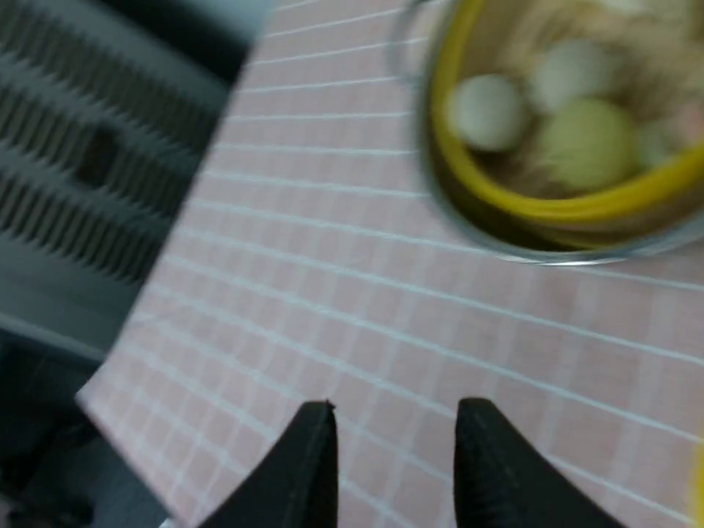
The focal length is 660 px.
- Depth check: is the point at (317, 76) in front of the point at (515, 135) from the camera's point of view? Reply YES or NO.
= NO
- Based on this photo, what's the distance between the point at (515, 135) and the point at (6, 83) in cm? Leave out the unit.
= 91.2
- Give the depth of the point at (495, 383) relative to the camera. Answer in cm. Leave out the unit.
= 43.9
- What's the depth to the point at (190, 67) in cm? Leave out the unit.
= 119.5
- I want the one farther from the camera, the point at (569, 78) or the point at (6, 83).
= point at (6, 83)
